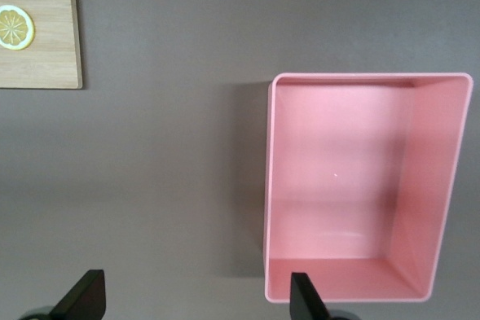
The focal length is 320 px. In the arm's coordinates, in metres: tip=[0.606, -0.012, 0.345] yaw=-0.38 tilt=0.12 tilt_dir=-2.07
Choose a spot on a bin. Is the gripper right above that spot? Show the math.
Bin: at (435, 211)
Where the gripper would land: (215, 150)
Offset right in the picture ~ 0.311 m
Offset up in the picture ~ -0.074 m
Picture right, in the arm's axes = (cos(yaw), sin(yaw)) = (cos(-0.38), sin(-0.38)) = (0.929, -0.371)
Picture up, in the arm's axes = (-sin(yaw), cos(yaw)) = (0.371, 0.929)
Move = offset right * picture right + offset up * picture up = 0.311 * (0.929, -0.371) + (-0.074) * (0.371, 0.929) = (0.261, -0.184) m
Target = tip + move = (0.606, -0.012) + (0.261, -0.184) = (0.867, -0.196) m
Distance to move = sqrt(0.261**2 + (-0.184)**2) = 0.319 m
Lined up (within 0.02 m)? 0.319 >= 0.02, so no
